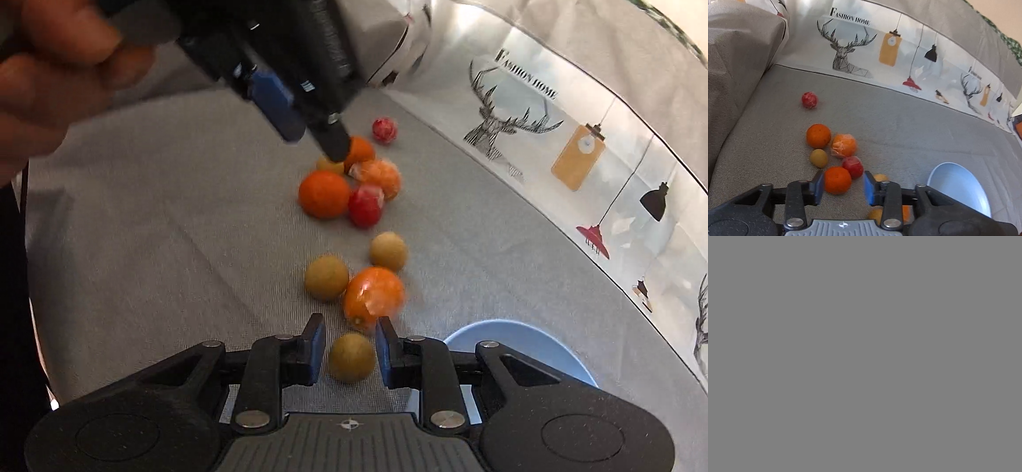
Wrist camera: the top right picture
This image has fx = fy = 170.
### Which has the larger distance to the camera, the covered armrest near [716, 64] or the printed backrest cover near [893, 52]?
My answer is the printed backrest cover.

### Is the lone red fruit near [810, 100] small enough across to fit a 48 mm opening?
yes

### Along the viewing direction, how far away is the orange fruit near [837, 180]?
The orange fruit near [837, 180] sits about 20.5 cm away.

